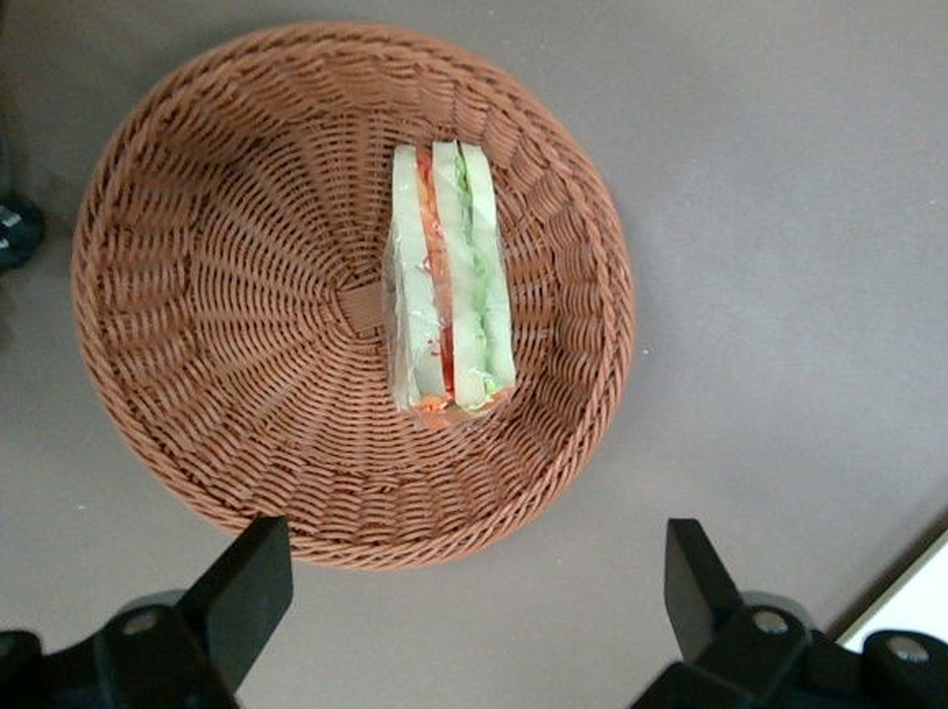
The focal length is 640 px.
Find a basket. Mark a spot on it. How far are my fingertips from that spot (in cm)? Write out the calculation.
Where the fingertips would meet: at (482, 527), depth ≈ 16.3 cm
Basket: at (197, 317), depth ≈ 37.6 cm
Ahead = object depth − fingertip depth = 37.6 − 16.3 = 21.3 cm
Right of the fingertips ≈ -18.5 cm
Down from the fingertips ≈ -5.6 cm
Total distance = √(ahead² + right² + down²) = √(21.3² + (-18.5)² + (-5.6)²) = 28.8 cm
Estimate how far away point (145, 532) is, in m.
0.421
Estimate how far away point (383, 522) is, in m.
0.376
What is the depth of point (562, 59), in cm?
35.2
